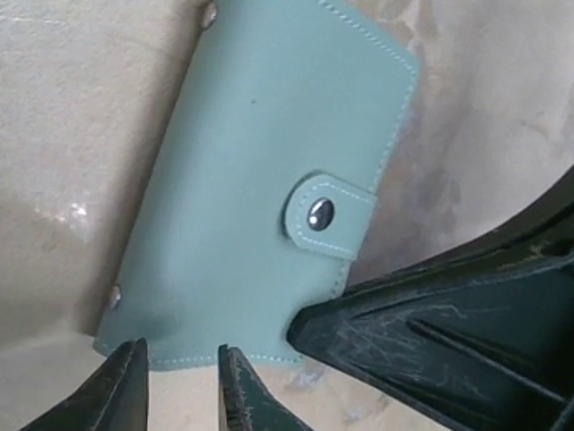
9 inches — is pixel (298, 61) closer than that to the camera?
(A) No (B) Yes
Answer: B
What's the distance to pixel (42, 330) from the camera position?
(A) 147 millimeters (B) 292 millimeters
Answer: A
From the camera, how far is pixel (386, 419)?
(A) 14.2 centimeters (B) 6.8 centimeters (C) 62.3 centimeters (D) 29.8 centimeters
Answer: D
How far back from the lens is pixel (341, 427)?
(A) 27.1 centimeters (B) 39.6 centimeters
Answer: A
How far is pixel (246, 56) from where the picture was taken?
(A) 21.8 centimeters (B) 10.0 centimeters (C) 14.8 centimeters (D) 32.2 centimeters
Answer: C
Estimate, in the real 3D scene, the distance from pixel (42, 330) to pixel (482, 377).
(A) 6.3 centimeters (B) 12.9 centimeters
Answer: B
